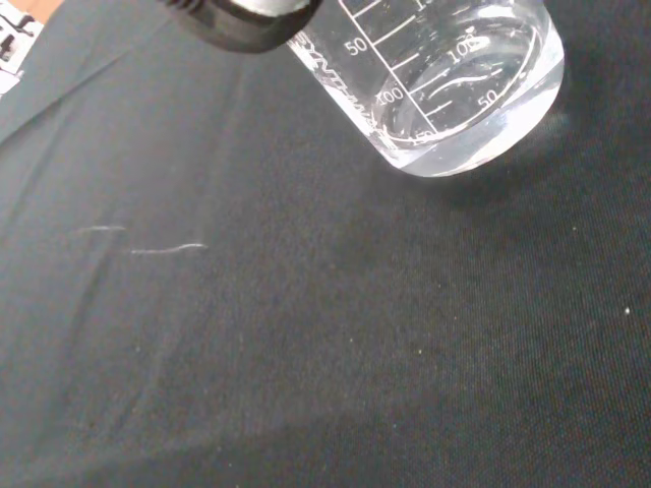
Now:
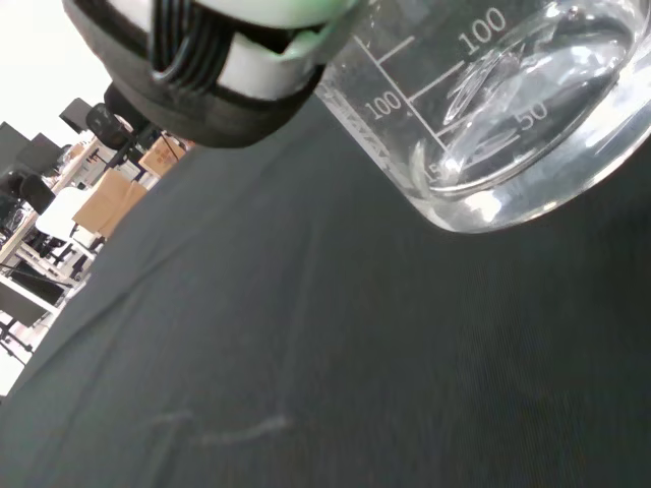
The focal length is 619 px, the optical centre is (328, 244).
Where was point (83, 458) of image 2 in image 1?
[25, 253]
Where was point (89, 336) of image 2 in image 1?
[23, 139]
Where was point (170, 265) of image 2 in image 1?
[104, 81]
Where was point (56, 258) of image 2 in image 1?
out of view
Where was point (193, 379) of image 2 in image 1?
[125, 198]
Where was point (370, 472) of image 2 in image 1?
[258, 289]
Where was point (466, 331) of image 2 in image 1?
[344, 193]
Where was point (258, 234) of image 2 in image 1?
[191, 66]
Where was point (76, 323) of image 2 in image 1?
[10, 124]
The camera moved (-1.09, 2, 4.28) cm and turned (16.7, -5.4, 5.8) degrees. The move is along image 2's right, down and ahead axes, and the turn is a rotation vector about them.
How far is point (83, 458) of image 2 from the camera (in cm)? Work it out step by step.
Match in image 1: (25, 253)
Lens distortion: small
Corrected for the turn = (25, 253) rotated by (-16.7, 5.4, -5.8) degrees = (92, 464)
Shift in x = 92 − 83 = 9 px, too small to triangulate
Depth ≈ 34.5 cm
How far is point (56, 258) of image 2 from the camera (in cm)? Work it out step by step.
Match in image 1: out of view, so can't triangulate
Depth ≈ 538.8 cm
